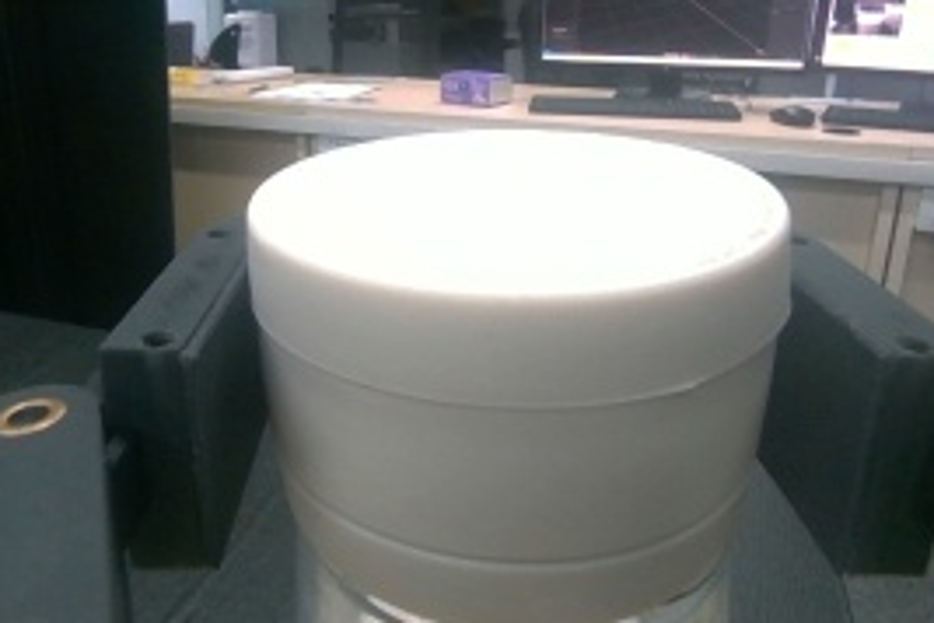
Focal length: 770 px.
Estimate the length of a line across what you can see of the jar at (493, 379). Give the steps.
Real size ≈ 4.7 cm
Edges: (267, 379), (767, 379)
Apparent size = 767 - 267 = 500 px
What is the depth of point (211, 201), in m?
1.88
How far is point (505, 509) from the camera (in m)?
0.06
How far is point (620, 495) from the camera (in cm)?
6.3
